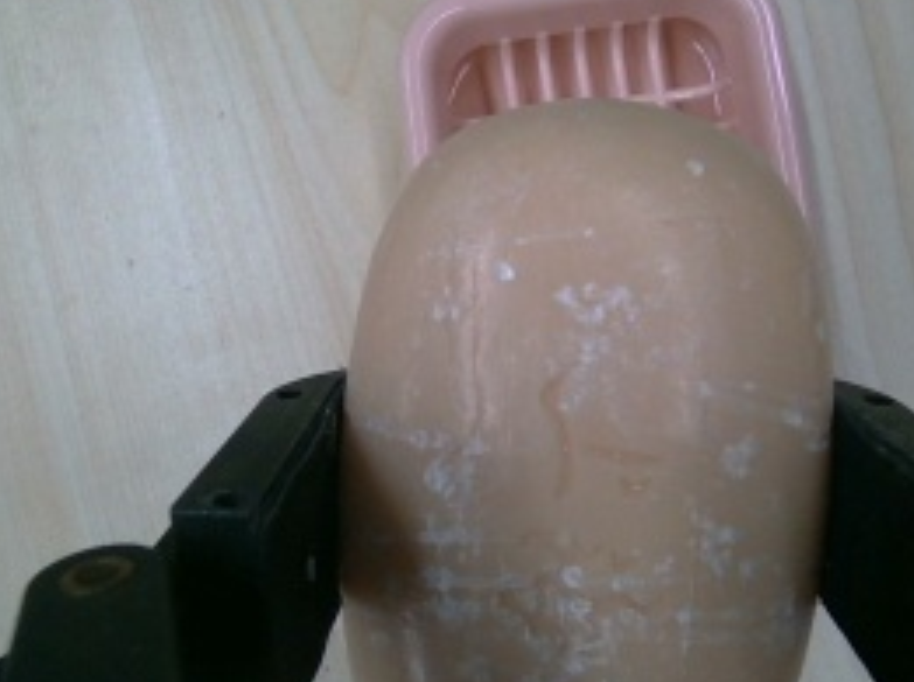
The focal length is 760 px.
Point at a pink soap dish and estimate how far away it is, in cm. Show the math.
Position in the image: (597, 54)
Edges: (406, 41), (791, 91)
Apparent size = sqrt((791 - 406)**2 + (91 - 41)**2) = 388 px
True size ~ 8.3 cm
Depth = focal length * true size / apparent size = 760 * 8.3 / 388 = 16.3 cm
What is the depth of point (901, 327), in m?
0.194
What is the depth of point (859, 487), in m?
0.080
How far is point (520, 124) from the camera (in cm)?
7.7
